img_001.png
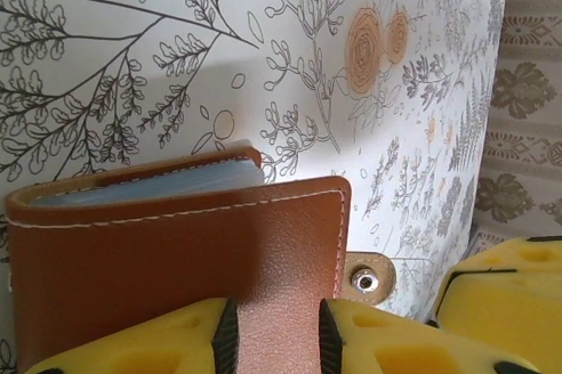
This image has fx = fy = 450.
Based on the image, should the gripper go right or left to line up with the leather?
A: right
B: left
B
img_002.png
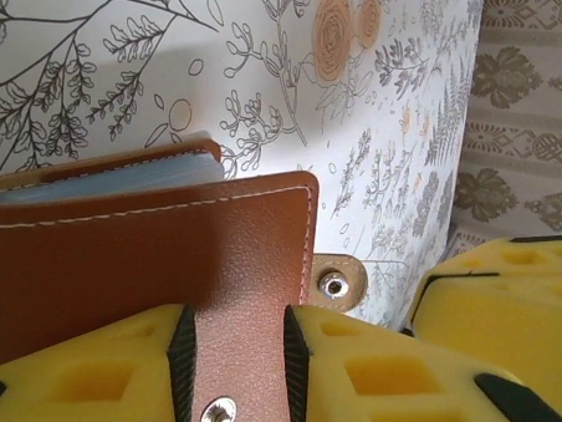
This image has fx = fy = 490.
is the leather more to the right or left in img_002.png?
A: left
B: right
A
